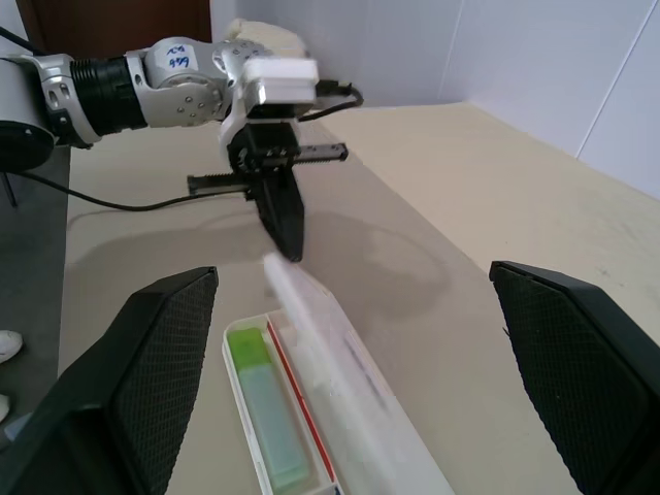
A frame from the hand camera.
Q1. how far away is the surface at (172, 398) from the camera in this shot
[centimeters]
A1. The surface at (172, 398) sits about 7.4 centimeters away.

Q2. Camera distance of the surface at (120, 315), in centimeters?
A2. 7.2 centimeters or so.

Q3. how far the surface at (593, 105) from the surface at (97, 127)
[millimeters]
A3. 731 millimeters

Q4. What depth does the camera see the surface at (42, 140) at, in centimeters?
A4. Around 29.4 centimeters.

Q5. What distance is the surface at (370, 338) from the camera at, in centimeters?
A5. About 33.1 centimeters.

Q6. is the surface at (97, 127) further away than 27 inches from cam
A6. no

